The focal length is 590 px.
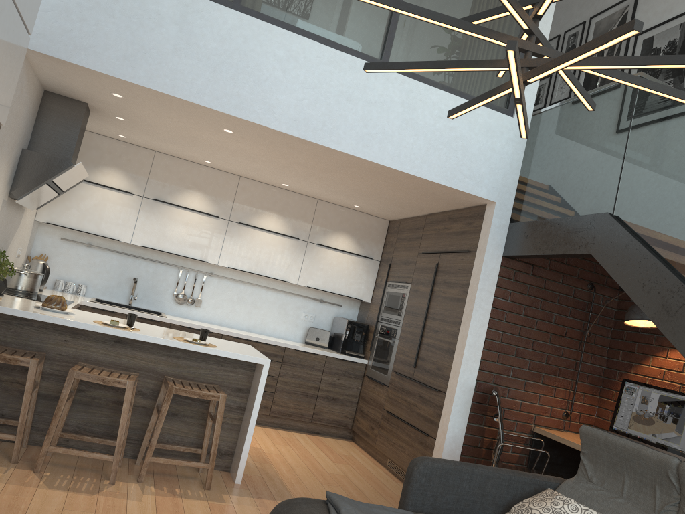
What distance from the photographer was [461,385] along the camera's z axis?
180 inches

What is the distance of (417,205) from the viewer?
5.49m

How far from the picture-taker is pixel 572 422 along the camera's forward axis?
4908 millimetres

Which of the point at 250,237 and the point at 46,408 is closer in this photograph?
the point at 46,408

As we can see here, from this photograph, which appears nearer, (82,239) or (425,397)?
(425,397)

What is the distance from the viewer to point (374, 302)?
6.48 metres

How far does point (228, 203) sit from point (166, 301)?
1211 millimetres

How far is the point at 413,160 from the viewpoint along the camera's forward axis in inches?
175

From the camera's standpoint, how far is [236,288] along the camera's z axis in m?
6.40

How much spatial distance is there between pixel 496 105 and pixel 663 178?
1.61 metres

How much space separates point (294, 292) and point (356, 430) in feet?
5.37

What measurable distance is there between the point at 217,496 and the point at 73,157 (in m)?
2.80

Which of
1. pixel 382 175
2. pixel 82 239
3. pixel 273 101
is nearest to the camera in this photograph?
pixel 273 101

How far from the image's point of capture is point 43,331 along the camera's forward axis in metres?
3.82

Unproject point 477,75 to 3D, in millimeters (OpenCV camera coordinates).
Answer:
(1066, -1436, 4691)

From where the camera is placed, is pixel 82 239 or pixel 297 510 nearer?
pixel 297 510

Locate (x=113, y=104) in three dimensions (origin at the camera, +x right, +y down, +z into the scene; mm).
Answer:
(-1725, -1146, 4465)

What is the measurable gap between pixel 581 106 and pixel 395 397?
2.93 m

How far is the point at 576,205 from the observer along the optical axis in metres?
4.08

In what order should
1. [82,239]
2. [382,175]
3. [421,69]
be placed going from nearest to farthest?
[421,69] < [382,175] < [82,239]

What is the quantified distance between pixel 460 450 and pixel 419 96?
2.72 meters

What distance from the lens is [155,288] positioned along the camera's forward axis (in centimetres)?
613

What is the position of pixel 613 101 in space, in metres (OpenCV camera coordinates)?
(1.83, -1.05, 4.01)
